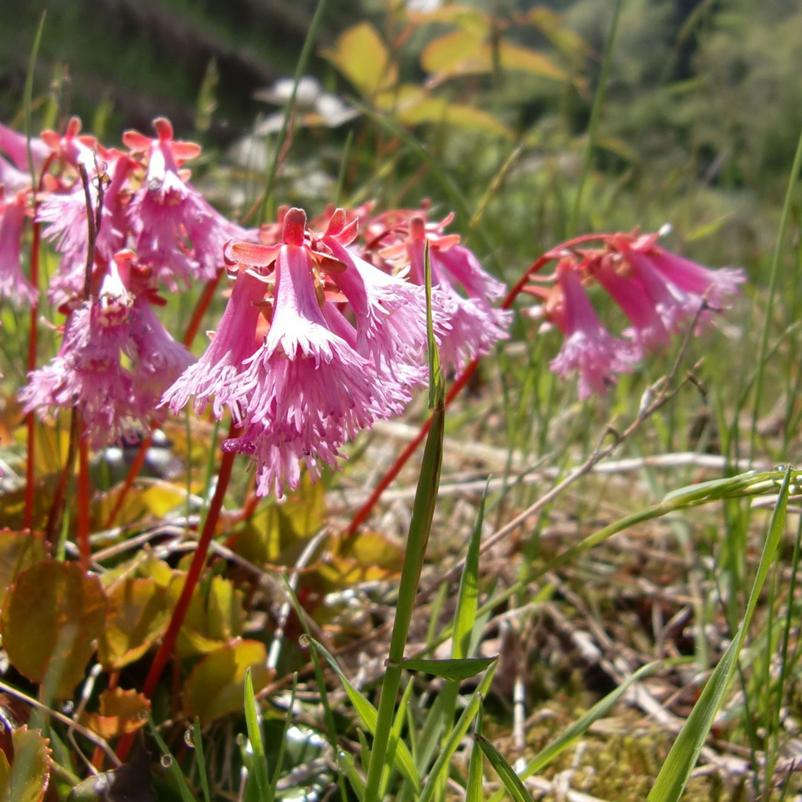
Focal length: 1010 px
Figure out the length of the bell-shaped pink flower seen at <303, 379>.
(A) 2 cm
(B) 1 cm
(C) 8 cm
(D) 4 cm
(D)

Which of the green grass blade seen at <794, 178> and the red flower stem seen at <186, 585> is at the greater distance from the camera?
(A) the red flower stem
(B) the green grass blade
(B)

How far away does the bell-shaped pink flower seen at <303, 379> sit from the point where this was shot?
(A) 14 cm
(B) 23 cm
(A)

